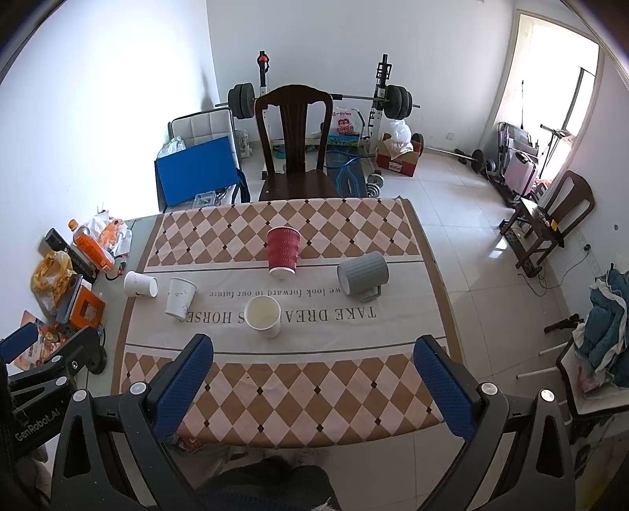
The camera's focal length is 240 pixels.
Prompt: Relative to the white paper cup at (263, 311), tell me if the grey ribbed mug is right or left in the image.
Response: right

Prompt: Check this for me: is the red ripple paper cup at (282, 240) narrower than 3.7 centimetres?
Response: no

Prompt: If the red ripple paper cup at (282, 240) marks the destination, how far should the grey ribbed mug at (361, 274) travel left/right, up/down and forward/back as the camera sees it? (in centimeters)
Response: 18.2 centimetres left, then 8.1 centimetres up, then 5.2 centimetres forward

